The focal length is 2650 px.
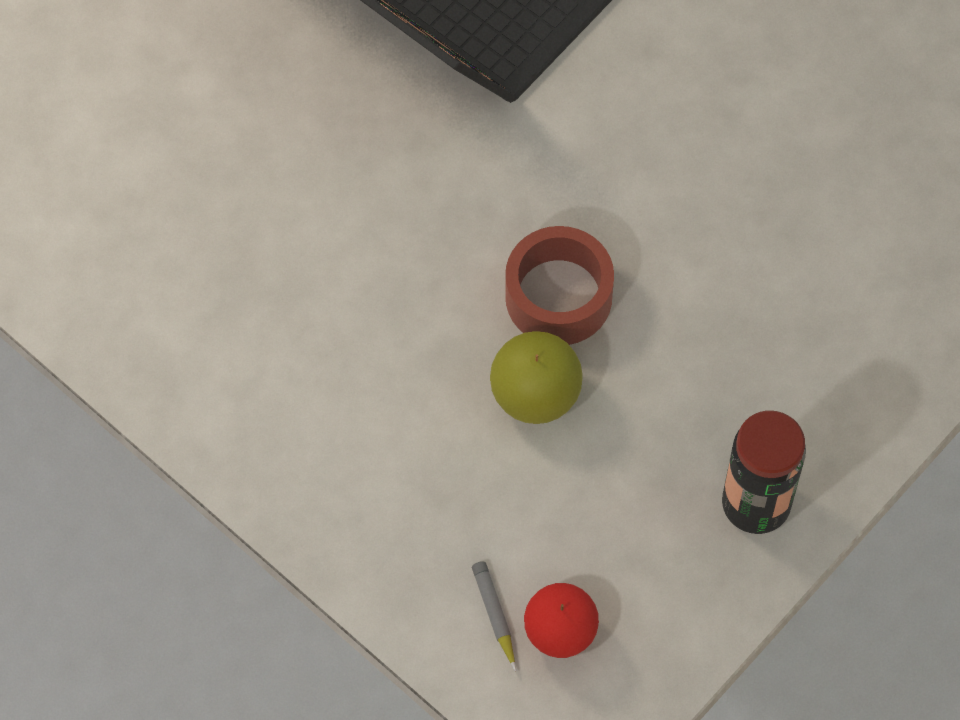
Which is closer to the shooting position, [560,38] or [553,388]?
[553,388]

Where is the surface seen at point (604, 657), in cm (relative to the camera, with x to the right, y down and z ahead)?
(10.9, 26.1, 232.7)

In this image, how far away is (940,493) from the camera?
127.15 inches

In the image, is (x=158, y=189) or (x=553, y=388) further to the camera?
(x=158, y=189)

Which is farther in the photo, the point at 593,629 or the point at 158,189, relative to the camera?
the point at 158,189

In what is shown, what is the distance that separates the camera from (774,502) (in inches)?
90.42

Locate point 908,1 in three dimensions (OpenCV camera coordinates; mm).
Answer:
(419, -351, 2595)

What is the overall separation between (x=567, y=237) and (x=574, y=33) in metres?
0.242

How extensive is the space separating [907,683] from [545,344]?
0.969 metres

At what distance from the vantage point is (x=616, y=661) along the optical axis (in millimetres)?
2325

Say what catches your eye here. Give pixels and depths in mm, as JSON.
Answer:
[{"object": "marker", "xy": [494, 609], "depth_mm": 2331}, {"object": "jar", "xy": [763, 472], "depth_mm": 2239}]

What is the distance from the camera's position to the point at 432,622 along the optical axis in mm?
2341

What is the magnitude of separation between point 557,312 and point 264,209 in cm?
30.8

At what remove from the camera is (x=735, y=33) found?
258.2 centimetres

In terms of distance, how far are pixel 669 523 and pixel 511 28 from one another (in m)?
0.525

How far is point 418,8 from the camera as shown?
101.66 inches

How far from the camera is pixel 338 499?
2.389m

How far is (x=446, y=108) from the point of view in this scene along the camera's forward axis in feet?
8.371
